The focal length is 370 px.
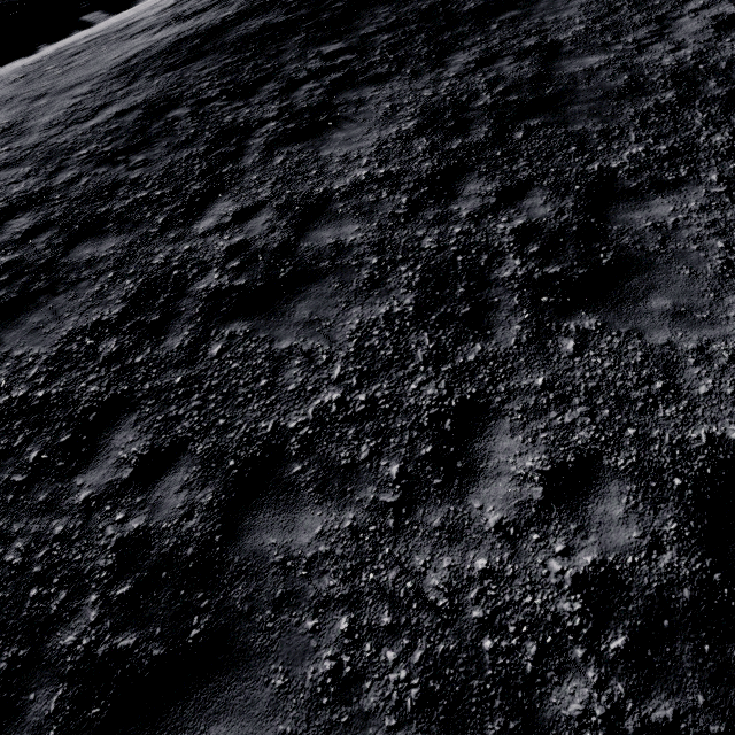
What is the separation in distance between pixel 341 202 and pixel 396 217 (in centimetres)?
99

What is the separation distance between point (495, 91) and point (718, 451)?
6.84 metres

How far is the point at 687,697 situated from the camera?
253 centimetres

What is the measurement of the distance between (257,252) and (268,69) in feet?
20.7

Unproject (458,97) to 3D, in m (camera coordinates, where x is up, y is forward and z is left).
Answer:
(5.04, 6.85, -1.70)

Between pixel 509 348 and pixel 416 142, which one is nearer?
pixel 509 348

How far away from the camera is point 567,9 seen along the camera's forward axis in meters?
7.87

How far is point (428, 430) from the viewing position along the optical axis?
374cm

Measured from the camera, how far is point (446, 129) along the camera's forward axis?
6.40 m

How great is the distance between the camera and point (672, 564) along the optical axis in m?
2.90

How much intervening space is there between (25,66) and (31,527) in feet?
60.9

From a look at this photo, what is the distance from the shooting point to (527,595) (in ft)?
9.64

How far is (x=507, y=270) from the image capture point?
4.65m

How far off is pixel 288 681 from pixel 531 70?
384 inches

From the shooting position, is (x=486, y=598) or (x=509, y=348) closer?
(x=486, y=598)

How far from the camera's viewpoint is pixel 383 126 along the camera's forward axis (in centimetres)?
674

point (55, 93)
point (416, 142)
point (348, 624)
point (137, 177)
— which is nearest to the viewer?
point (348, 624)

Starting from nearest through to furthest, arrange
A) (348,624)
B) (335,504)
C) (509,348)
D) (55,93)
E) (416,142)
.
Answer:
1. (348,624)
2. (335,504)
3. (509,348)
4. (416,142)
5. (55,93)

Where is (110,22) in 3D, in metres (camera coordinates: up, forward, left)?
(15.10, 16.08, 11.23)

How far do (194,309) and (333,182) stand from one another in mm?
3110

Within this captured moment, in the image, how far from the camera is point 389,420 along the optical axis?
3848 millimetres

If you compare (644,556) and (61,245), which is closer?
(644,556)

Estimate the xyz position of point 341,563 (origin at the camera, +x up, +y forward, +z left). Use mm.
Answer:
(-1730, 3246, 228)
